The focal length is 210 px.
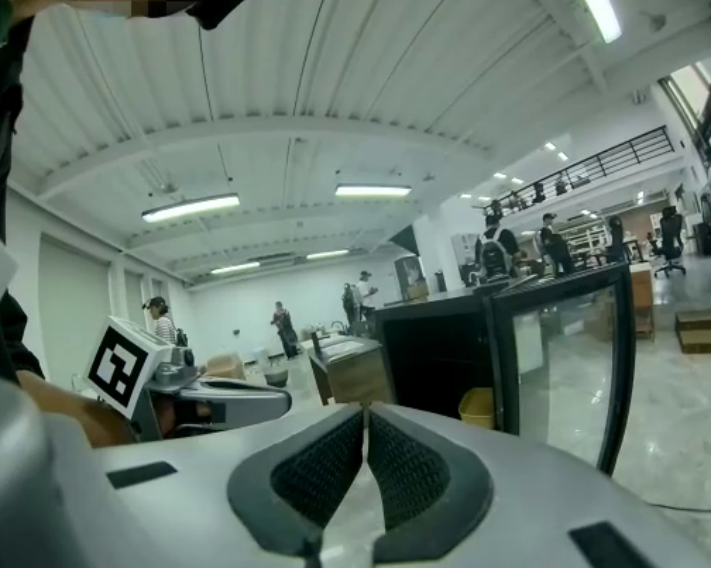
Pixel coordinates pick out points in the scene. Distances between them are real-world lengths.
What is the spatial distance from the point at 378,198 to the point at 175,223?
140.29 inches

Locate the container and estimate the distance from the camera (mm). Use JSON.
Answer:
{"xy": [477, 406], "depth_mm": 543}

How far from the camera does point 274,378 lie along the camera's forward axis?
316.0 centimetres

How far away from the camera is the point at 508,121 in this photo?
2089 mm

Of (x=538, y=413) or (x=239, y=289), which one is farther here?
(x=239, y=289)

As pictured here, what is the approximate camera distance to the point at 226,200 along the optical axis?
2.25m

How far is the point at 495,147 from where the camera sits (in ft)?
8.82

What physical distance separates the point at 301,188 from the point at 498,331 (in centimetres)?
330.0

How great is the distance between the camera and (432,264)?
15.278 ft

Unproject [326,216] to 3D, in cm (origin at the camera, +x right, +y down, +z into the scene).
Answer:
(-54.2, -126.8, 391.6)

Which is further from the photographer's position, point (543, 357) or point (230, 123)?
point (230, 123)

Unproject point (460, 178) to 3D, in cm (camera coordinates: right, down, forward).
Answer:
(192.1, -199.2, 352.5)

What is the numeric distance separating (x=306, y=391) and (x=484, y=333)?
9.960 feet

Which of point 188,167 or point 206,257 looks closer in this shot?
point 188,167

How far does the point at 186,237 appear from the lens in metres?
3.33

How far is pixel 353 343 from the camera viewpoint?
1.77 m

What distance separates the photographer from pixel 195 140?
4.631 ft

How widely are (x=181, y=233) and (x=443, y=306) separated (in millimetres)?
4089
